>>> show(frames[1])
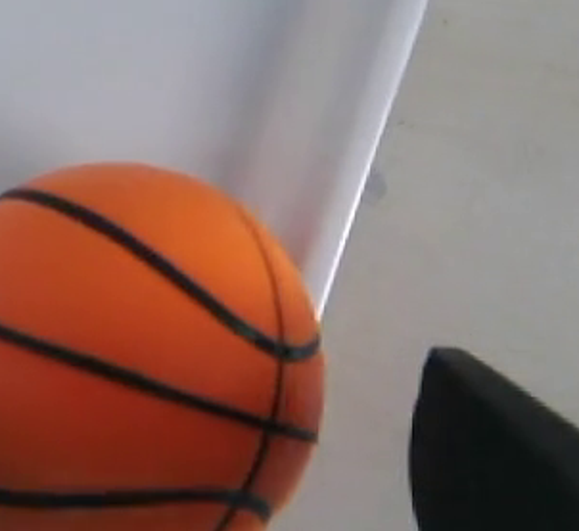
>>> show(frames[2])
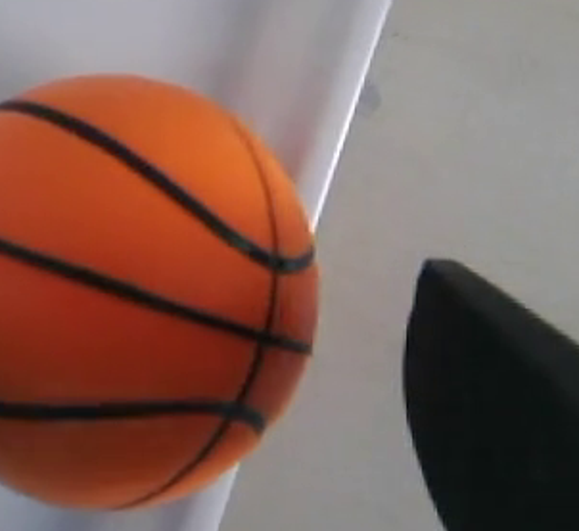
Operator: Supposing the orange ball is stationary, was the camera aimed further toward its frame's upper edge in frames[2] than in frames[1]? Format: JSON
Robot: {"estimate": "no"}
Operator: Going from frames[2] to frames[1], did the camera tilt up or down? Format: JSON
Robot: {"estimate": "up"}
